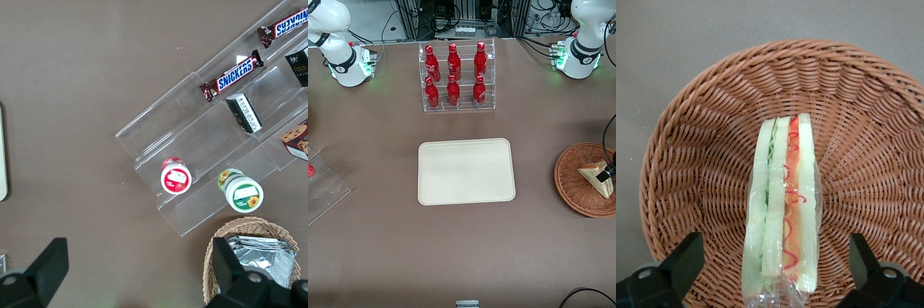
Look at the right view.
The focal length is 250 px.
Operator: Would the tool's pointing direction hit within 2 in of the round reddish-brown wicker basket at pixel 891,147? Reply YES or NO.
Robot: NO
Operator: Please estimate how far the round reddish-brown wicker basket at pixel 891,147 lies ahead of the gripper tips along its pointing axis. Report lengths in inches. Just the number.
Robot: 4
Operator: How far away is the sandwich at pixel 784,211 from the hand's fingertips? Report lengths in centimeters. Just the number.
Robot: 2
